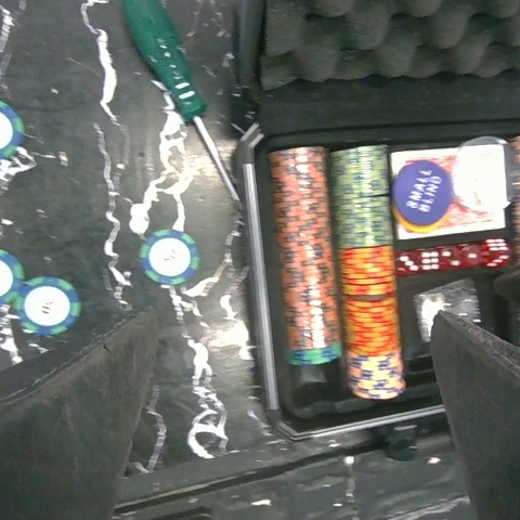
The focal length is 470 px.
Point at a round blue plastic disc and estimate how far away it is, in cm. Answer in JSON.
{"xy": [424, 194], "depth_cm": 34.2}
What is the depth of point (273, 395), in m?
0.31
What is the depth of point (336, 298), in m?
0.33
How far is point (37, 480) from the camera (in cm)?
8.2
